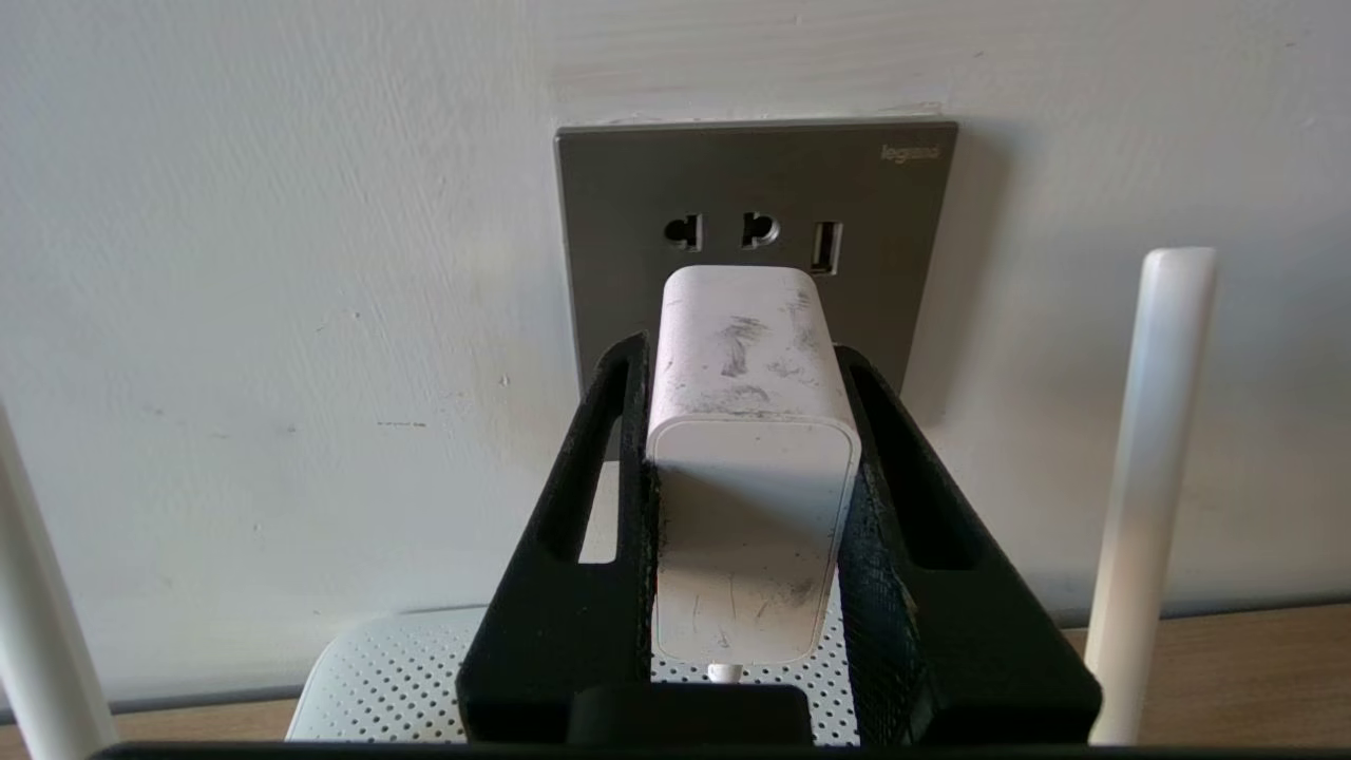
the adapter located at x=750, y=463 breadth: 0.028 m
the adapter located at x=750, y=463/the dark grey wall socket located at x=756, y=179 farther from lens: the dark grey wall socket
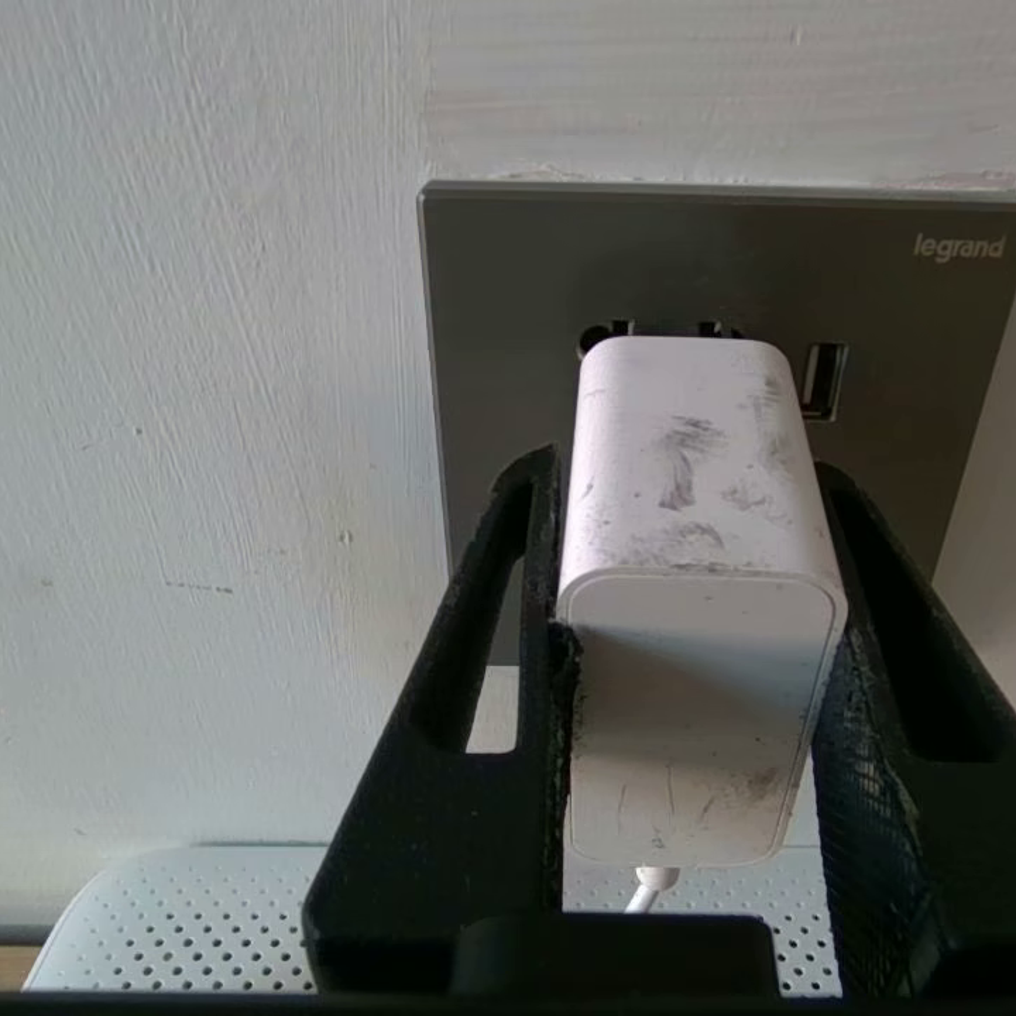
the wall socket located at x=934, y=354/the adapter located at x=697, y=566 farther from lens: the wall socket
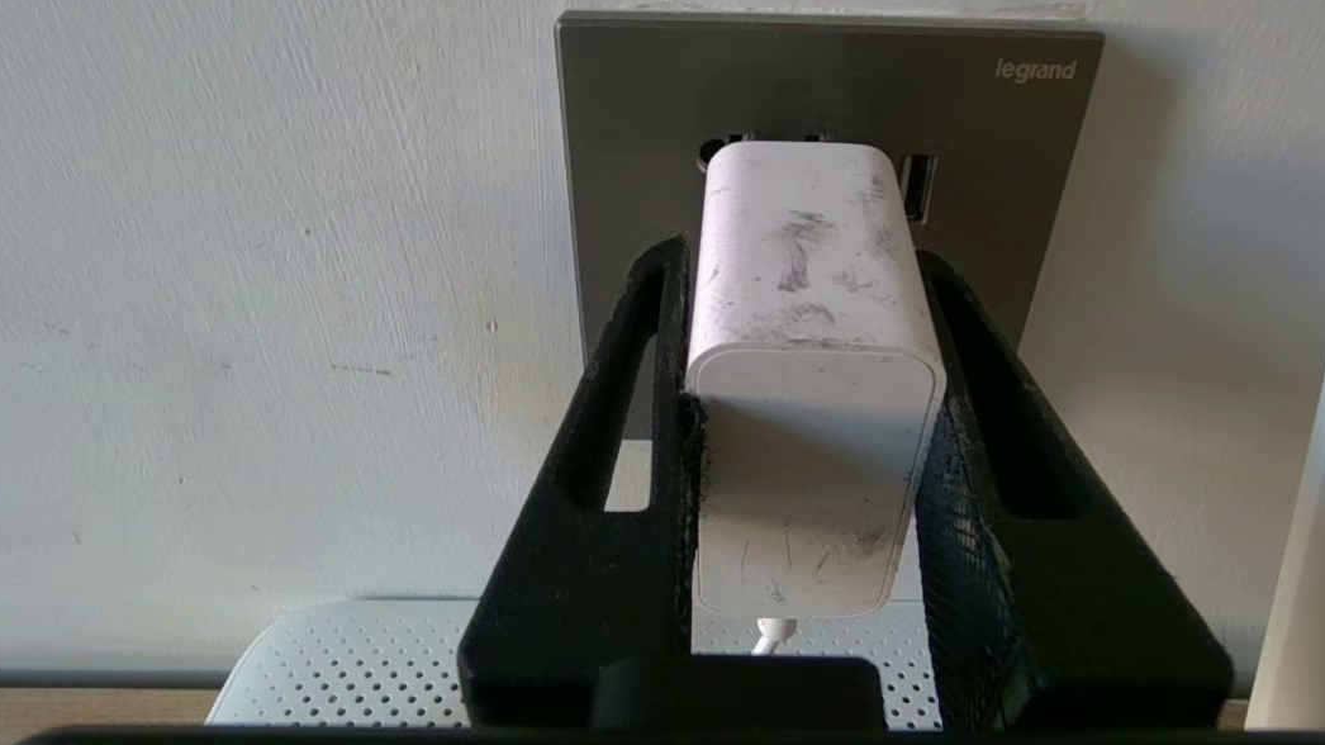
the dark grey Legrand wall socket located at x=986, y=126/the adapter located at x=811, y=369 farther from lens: the dark grey Legrand wall socket
